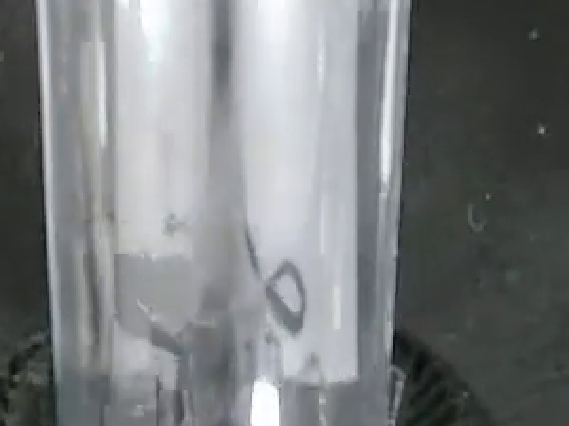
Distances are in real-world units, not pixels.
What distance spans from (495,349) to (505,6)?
0.065 metres

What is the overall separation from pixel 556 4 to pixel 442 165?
3.2 centimetres

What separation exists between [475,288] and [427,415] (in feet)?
0.200

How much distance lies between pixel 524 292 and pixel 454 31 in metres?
0.051

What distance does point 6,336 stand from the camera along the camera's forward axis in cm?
18.3

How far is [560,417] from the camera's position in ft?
0.572

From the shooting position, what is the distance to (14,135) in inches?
6.58

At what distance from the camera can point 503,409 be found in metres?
0.176

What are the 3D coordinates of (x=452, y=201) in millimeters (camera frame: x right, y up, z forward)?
(31, 2, 162)

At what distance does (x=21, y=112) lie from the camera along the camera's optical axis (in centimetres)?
16.5

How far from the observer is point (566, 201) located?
0.160 metres

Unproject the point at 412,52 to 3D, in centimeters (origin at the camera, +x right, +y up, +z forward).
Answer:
(2.2, 2.8, 15.4)

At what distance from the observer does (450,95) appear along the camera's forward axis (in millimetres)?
156

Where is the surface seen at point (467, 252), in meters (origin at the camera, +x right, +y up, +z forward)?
(0.034, -0.008, 0.165)

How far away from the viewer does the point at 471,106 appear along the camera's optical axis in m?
0.156

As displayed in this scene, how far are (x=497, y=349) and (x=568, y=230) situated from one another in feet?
0.089

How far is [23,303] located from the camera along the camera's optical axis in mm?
180
